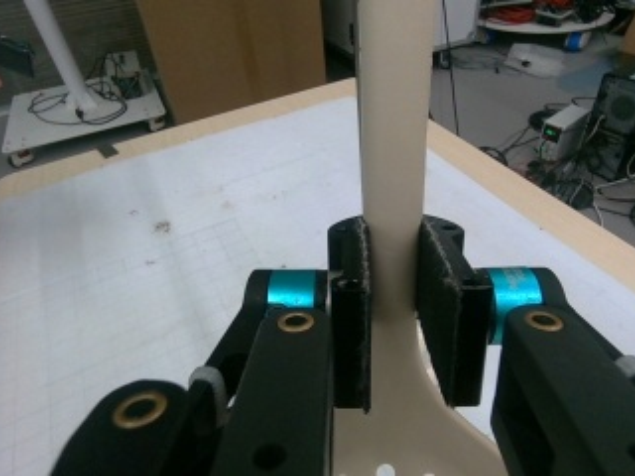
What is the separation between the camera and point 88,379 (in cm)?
34.8

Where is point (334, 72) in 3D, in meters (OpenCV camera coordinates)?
(0.095, -0.896, 2.326)

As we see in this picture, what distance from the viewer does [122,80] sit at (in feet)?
7.126

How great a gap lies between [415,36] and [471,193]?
421 mm

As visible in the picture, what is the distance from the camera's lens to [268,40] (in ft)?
6.320

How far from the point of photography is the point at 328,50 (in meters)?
2.471

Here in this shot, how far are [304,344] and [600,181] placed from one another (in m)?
1.731

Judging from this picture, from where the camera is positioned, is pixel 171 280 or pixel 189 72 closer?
pixel 171 280

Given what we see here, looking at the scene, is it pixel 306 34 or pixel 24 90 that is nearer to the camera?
pixel 306 34

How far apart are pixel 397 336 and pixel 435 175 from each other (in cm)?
43.2

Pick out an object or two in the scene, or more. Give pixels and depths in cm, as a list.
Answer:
- handle [389, 149]: 8.7 cm

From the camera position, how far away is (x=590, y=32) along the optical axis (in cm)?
238.5

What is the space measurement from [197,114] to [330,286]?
6.972 ft

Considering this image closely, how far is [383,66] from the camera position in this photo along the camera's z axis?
0.082 meters

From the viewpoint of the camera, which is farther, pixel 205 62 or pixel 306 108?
pixel 205 62

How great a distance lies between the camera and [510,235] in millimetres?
418

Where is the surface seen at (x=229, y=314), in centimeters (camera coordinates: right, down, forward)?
(-7.6, 6.6, 38.1)

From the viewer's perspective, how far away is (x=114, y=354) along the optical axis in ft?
1.191
